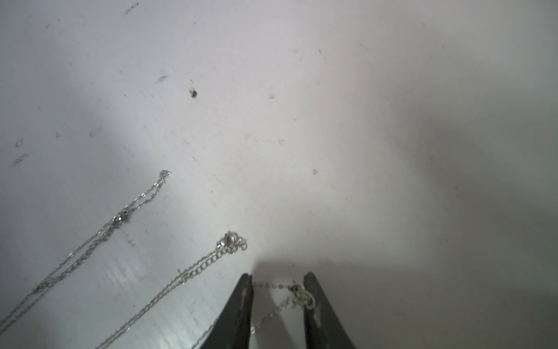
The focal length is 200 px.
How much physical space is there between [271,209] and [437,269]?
0.089 meters

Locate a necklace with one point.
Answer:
[272, 286]

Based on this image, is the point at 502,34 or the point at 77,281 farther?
the point at 502,34

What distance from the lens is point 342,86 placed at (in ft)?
0.403

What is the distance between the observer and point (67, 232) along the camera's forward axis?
0.107 m

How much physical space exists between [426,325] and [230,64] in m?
0.172

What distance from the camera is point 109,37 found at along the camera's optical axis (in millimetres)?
136

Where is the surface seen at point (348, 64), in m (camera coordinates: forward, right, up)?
(0.126, 0.046, 0.065)

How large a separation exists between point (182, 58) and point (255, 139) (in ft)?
0.243

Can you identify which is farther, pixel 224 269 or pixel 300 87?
pixel 300 87

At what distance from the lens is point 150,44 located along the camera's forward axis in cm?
13.4

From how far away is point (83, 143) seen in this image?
0.390 ft

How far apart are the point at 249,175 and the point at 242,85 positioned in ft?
0.182

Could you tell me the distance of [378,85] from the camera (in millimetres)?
122

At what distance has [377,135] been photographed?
0.115 metres

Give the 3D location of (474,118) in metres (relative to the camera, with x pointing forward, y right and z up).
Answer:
(0.116, 0.117, 0.030)

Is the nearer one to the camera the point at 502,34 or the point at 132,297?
the point at 132,297

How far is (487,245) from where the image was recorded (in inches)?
3.95
